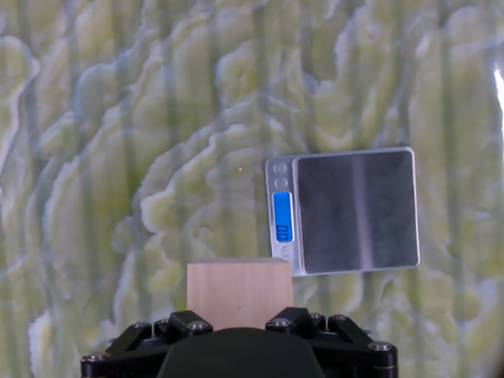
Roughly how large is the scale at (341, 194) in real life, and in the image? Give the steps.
True size ≈ 12.6 cm
Edges: (270, 218), (416, 206)
Apparent size = √((416 - 270)² + (218 - 206)²) = 146 px
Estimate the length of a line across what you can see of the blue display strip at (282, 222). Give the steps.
True size ≈ 4.2 cm
Edges: (281, 192), (284, 240)
Apparent size = √((284 - 281)² + (240 - 192)²) = 48 px
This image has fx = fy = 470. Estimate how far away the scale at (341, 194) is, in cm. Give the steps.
Distance from the camera = focal length · true size / apparent size = 470 · 12.6 / 146 = 40.6 cm
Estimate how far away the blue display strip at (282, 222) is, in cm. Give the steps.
Distance from the camera = focal length · true size / apparent size = 470 · 4.2 / 48 = 41.1 cm
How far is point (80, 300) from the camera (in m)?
0.423
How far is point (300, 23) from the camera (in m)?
0.410
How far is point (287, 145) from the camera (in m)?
0.418
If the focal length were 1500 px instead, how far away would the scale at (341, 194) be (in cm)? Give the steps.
Distance from the camera = focal length · true size / apparent size = 1500 · 12.6 / 146 = 129.5 cm
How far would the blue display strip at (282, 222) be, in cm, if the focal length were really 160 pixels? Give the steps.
Distance from the camera = focal length · true size / apparent size = 160 · 4.2 / 48 = 14.0 cm
